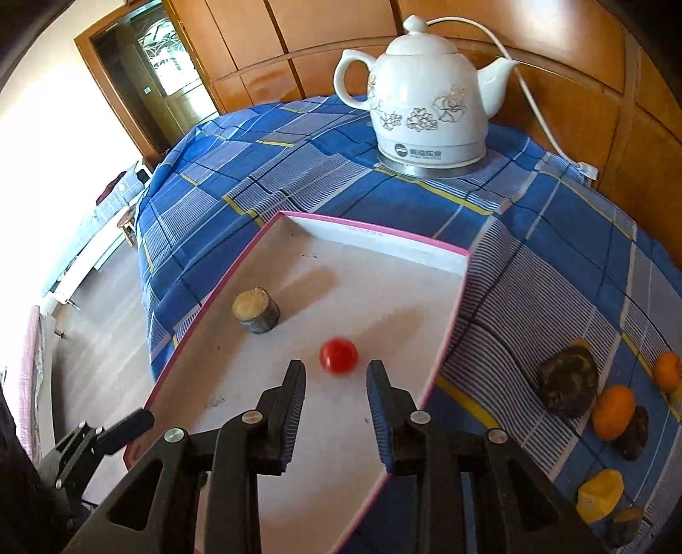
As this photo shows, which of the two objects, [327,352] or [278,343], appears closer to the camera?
[327,352]

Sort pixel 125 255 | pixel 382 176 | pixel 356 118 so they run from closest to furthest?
pixel 382 176, pixel 356 118, pixel 125 255

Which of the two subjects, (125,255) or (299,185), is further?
(125,255)

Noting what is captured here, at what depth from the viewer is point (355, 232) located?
226 mm

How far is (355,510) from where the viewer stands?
127mm

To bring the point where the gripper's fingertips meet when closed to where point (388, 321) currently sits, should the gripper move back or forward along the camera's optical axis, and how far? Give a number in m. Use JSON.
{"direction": "forward", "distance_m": 0.063}

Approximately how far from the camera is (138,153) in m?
1.658

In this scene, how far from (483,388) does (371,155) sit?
322 mm

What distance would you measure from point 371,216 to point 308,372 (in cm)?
16.6

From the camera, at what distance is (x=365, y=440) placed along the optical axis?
15.2 centimetres

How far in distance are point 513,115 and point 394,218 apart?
12.01 inches

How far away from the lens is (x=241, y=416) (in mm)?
78

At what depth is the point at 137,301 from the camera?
3.985 ft

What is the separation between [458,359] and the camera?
0.158 m

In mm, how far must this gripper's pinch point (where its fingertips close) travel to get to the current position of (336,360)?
37

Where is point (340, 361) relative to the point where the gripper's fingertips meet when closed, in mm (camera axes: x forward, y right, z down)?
(37, 2, 5)

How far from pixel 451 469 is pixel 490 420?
0.102 meters

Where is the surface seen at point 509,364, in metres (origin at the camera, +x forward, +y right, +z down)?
(0.144, 0.116, 0.044)

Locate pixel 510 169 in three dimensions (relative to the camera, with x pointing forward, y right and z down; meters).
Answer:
(0.258, 0.230, -0.168)

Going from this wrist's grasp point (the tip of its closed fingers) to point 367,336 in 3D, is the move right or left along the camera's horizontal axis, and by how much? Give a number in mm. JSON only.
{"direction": "right", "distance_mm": 22}

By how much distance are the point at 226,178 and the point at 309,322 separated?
366 millimetres

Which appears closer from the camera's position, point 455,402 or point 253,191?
point 455,402

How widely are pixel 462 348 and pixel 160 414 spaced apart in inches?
10.19

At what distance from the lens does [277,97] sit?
2.244 ft

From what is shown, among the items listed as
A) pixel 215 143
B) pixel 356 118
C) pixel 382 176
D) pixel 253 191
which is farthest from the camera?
pixel 215 143

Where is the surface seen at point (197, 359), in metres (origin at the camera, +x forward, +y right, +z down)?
(0.214, -0.127, 0.057)

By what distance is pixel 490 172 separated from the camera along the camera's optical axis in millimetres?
259
